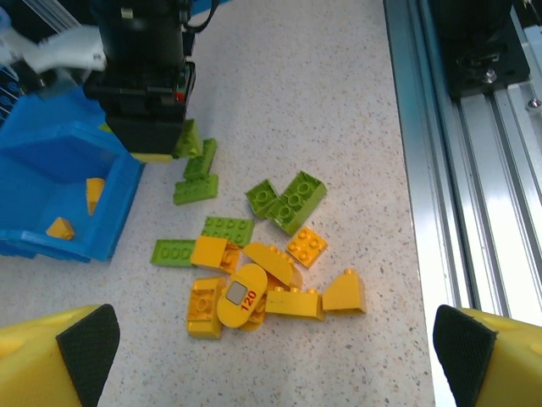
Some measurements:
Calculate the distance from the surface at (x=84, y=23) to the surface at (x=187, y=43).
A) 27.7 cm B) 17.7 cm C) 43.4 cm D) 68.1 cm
D
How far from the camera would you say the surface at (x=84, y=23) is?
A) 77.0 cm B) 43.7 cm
A
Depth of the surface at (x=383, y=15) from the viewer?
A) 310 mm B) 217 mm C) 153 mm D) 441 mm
D
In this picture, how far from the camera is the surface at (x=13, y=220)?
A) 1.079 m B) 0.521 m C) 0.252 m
B
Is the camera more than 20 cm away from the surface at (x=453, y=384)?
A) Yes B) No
B
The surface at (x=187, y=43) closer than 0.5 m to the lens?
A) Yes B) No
A
